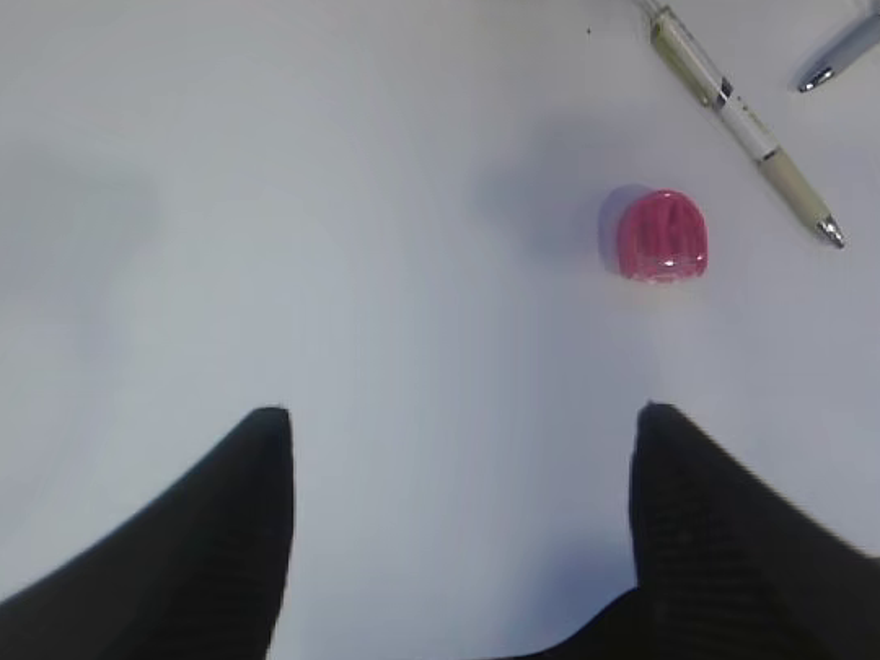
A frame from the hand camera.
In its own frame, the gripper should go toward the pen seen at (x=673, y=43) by 10.0 cm to the right and 2.9 cm up.
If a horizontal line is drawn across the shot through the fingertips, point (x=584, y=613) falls below it.
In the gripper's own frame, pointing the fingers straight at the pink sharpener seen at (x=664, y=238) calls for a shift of 9.1 cm to the right and 4.9 cm down.
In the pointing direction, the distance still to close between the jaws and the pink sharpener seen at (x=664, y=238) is 23.1 cm.
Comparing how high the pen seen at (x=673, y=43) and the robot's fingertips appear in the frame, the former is higher.
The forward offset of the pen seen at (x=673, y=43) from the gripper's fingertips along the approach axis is 28.4 cm.
